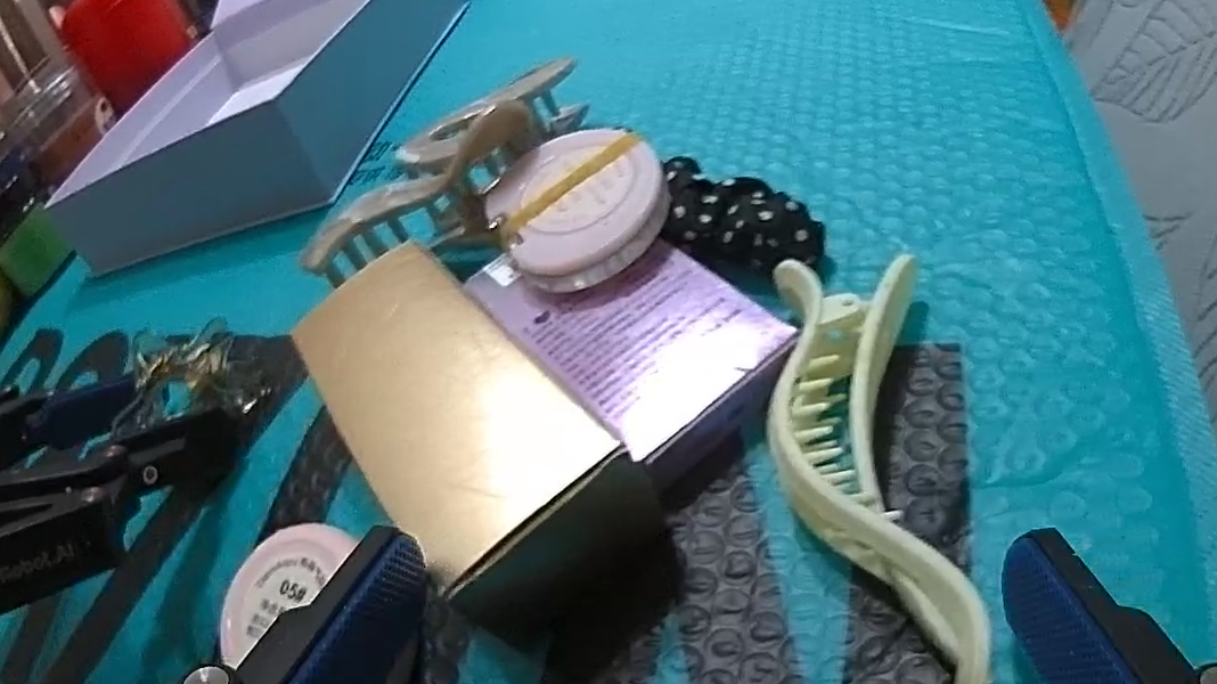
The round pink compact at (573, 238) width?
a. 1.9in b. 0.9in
a
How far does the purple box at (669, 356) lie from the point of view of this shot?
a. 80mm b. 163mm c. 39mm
b
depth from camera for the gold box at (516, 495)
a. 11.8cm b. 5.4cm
a
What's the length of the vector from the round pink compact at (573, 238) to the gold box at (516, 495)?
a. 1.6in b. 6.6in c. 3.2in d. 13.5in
c
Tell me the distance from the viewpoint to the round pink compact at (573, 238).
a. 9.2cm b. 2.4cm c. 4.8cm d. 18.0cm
d
